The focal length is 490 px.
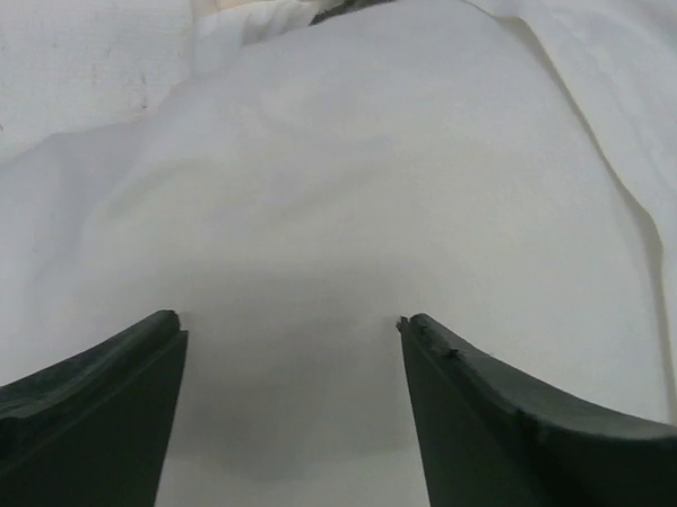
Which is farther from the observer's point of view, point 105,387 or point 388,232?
point 388,232

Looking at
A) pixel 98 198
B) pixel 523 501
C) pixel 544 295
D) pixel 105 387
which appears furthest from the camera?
pixel 544 295

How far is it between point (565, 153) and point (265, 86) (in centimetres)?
12.2

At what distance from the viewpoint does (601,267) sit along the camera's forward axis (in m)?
0.204

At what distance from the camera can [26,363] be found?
5.84 inches

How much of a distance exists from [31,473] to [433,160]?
0.163 metres

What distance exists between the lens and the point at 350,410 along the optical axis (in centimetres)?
16.7

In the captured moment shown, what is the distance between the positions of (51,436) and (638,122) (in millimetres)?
225

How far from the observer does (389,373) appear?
17.2 cm

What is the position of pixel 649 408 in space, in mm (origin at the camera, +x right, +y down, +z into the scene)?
(124, 62, 200)

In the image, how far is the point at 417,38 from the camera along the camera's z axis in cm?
20.6

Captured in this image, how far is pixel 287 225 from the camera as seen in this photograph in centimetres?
17.1

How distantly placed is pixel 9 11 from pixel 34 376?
0.346m

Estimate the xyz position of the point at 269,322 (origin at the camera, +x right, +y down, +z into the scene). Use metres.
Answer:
(-0.024, 0.023, 0.165)

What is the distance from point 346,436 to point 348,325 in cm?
3.8

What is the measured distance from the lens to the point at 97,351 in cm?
10.3

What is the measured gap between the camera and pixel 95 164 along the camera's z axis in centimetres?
16.5

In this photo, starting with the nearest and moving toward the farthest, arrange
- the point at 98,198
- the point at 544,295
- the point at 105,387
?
the point at 105,387, the point at 98,198, the point at 544,295

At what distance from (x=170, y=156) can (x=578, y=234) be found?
0.528ft

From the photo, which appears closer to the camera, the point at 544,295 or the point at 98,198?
the point at 98,198

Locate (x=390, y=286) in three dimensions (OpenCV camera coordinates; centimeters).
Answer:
(1.9, 1.2, 17.9)

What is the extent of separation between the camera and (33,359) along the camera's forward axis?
149mm

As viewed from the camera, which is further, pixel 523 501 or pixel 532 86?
pixel 532 86
